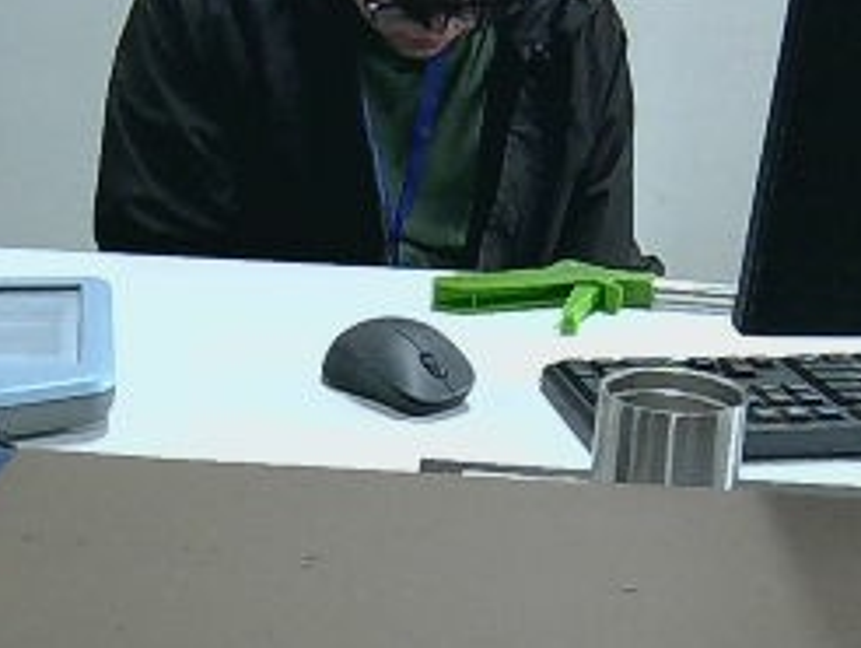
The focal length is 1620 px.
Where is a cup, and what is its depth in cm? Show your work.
Location: (666, 425)
Endpoints: (598, 422), (744, 431)
Span in pixels = sqrt((744 - 598)**2 + (431 - 422)**2) = 146 px
Physical span ~ 5.5 cm
Distance = focal length * physical span / span in pixels = 1620 * 5.5 / 146 = 61.0 cm
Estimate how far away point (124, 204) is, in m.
1.403
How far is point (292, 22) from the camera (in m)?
1.325
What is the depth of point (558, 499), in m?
0.569
